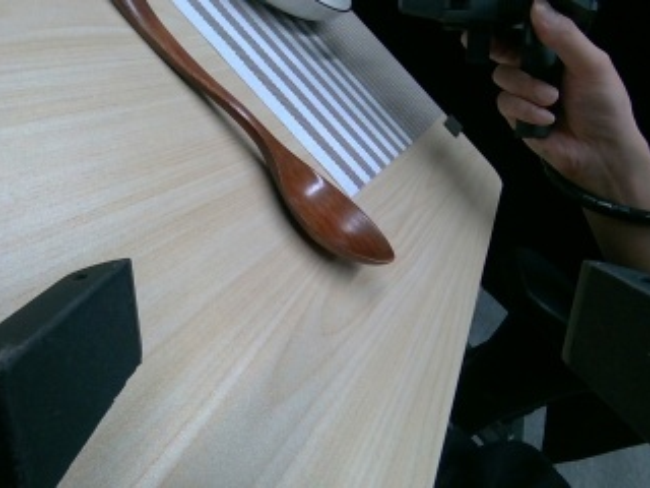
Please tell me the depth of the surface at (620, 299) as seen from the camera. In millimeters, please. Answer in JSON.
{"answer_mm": 82}

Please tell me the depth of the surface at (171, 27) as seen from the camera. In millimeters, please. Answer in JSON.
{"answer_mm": 225}

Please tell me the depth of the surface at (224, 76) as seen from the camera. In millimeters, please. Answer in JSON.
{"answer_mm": 232}

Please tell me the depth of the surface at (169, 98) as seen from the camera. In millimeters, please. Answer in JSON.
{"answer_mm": 191}

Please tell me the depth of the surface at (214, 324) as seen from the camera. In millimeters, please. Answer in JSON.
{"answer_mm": 141}

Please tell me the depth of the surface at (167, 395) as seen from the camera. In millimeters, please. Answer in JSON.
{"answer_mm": 119}

